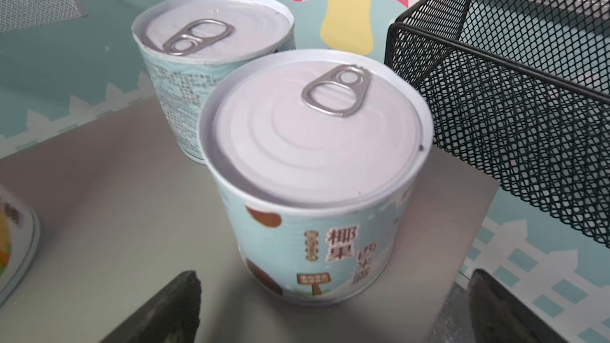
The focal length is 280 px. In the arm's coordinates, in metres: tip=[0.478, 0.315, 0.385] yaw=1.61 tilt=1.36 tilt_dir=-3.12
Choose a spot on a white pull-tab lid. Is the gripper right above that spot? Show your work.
White pull-tab lid: pixel (319, 149)
Spot straight below the gripper: (330, 290)
Gap right in the image ≈ -0.006 m
Gap up in the image ≈ 0.019 m
Image right, in the arm's axes = (cos(yaw), sin(yaw)) = (cos(1.61), sin(1.61)) = (-0.039, 0.999)
Image up, in the arm's axes = (-sin(yaw), cos(yaw)) = (-0.999, -0.039)
Move = gap right · image right + gap up · image up = -0.006 · (-0.039, 0.999) + 0.019 · (-0.999, -0.039) = (-0.019, -0.007) m
New position = tip + move = (0.478, 0.315) + (-0.019, -0.007) = (0.459, 0.308) m
Length of the move = √((-0.019)² + (-0.007)²) = 0.02025 m
Lined up (within 0.02 m)? 0.02025 ≥ 0.02, so no
